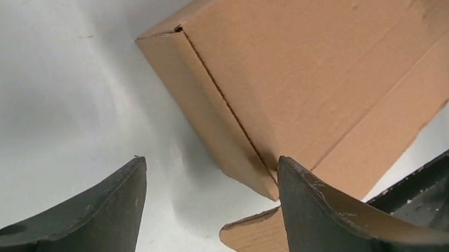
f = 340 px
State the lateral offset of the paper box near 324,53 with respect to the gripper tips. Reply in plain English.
The sideways correction needed to align the end effector with the paper box near 324,53 is 5.5 cm right.
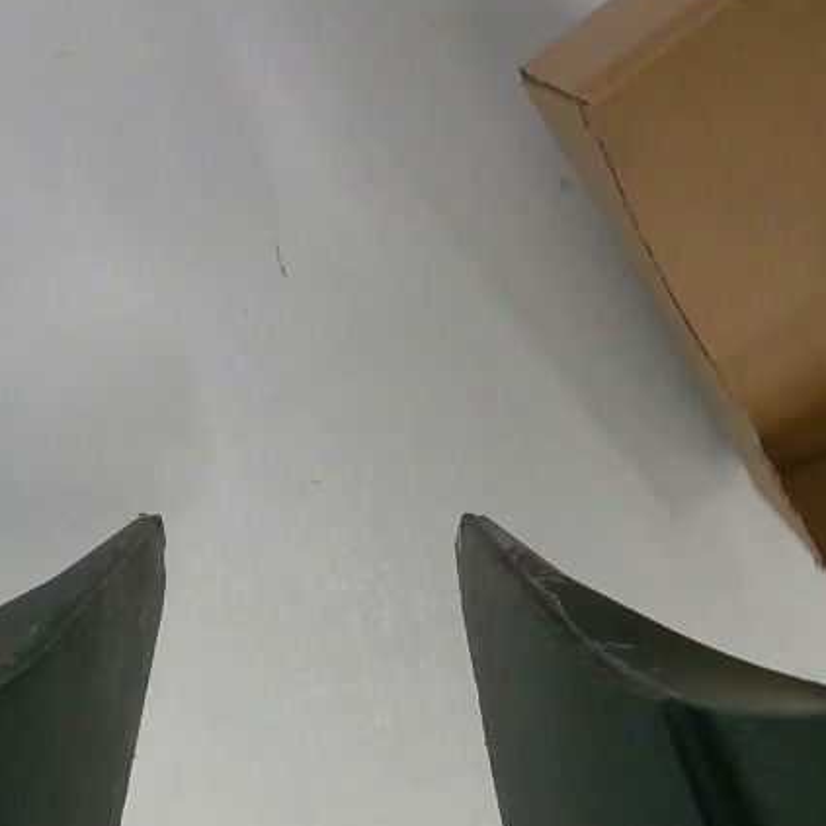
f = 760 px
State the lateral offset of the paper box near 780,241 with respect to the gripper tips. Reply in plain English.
The sideways correction needed to align the end effector with the paper box near 780,241 is 14.7 cm right.
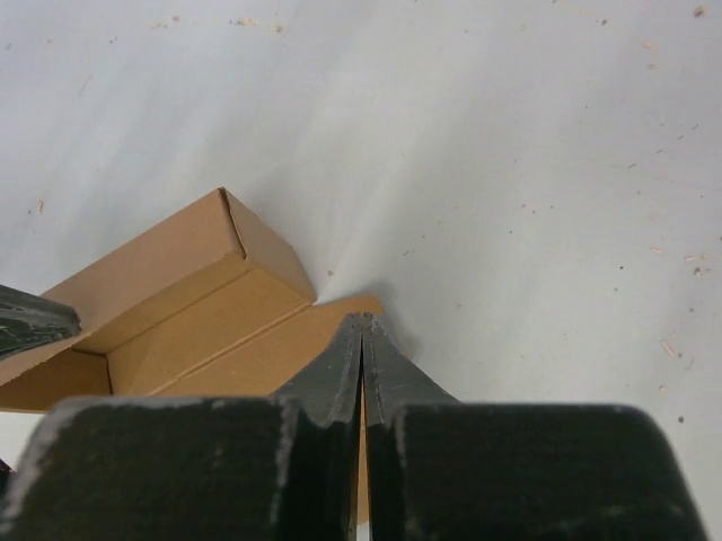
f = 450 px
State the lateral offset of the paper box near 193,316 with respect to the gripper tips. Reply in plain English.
The sideways correction needed to align the end effector with the paper box near 193,316 is 12.7 cm left.
